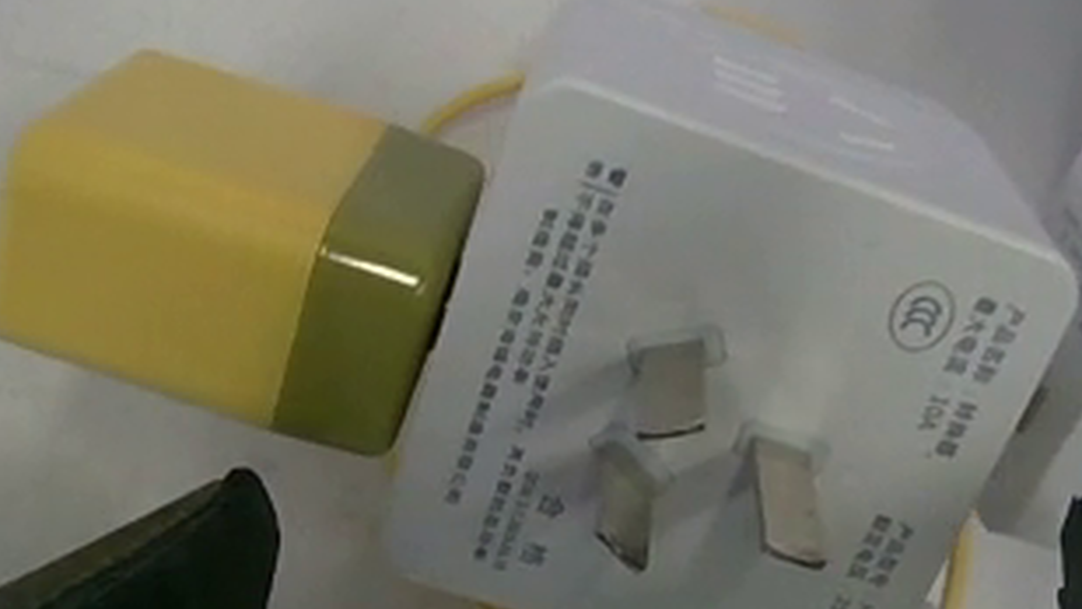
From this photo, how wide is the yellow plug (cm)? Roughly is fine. 4
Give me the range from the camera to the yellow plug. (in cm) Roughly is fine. 13
